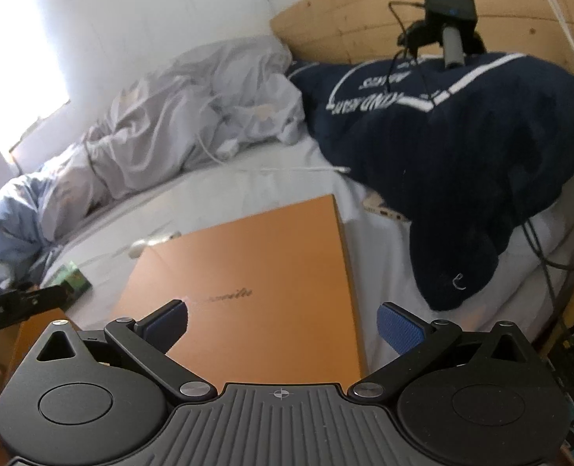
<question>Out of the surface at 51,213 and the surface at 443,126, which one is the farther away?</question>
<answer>The surface at 51,213.</answer>
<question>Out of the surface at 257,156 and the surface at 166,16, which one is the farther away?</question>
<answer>The surface at 166,16.</answer>
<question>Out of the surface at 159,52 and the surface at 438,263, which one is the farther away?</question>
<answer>The surface at 159,52.</answer>
